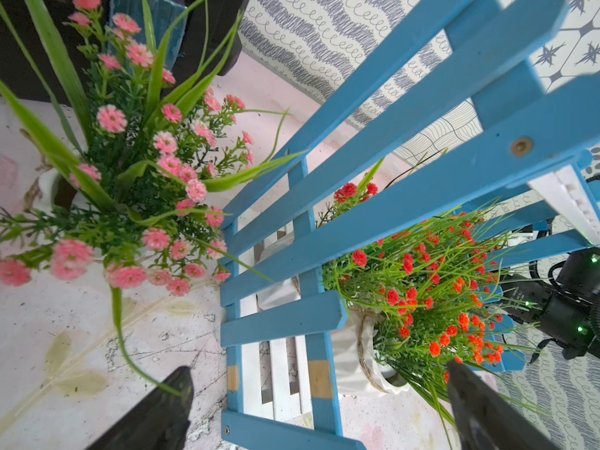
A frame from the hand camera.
wrist image vertical delta from the tool axis to the pink plant at (111, 119) (mm)	up: 76
approach-axis distance from fingertips to the pink plant at (111, 119) (mm)	70
the pink plant at (111, 119) lateral displacement from the gripper axis (mm)	left: 98
